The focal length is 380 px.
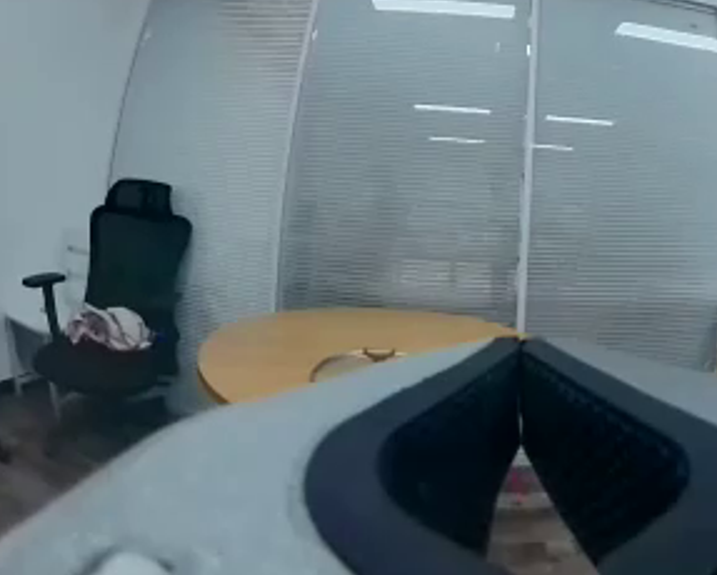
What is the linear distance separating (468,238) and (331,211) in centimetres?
63.7

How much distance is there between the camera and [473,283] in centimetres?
165.6

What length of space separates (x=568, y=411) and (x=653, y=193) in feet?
6.03

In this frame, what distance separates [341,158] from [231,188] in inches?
22.81

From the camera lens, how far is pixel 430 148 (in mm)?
1607

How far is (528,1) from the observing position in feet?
4.39

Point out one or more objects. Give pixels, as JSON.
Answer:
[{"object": "lid", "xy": [373, 356]}]

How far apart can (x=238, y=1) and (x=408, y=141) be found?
1.27 m

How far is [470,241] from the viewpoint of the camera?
1626mm

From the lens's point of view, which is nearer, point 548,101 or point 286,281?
point 548,101

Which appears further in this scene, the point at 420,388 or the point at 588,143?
the point at 588,143

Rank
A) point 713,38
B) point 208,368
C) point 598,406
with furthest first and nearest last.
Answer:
point 713,38
point 208,368
point 598,406

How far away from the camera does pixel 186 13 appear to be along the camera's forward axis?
6.141ft

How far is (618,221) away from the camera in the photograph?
1.42m

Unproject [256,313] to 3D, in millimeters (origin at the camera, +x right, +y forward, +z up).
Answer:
(-486, 1977, -132)

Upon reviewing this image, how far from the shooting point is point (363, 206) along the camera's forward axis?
1737mm

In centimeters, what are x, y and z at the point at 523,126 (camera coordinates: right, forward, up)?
(70.7, 146.7, 70.3)

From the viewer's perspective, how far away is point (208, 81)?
1.87m
